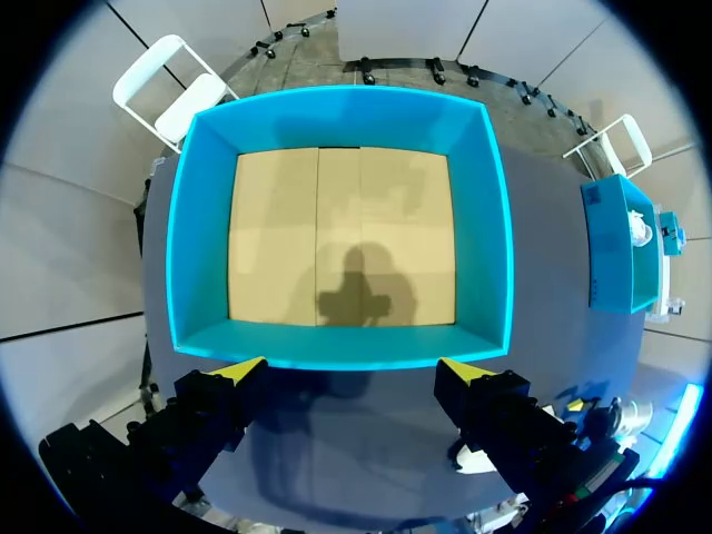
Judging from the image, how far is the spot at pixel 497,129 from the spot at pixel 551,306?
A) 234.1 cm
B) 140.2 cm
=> B
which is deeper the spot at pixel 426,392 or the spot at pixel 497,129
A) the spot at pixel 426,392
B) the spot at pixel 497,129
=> B
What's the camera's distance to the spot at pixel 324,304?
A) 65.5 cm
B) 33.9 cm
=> B
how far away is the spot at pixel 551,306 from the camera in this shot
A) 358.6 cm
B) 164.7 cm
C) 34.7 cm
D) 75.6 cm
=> C
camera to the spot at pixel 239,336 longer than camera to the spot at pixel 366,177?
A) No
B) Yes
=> A
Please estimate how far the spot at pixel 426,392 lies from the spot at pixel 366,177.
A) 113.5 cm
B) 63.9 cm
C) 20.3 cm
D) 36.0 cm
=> D
